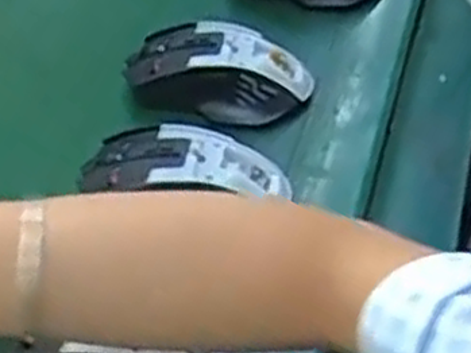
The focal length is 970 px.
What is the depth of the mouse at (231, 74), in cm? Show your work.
Endpoints: (131, 55), (311, 99)
Real span ≈ 11.7 cm
Span in the image = √((311 − 131)² + (99 − 55)²) = 185 px
Depth = focal length × real span / span in the image = 970 × 11.7 / 185 = 61.3 cm
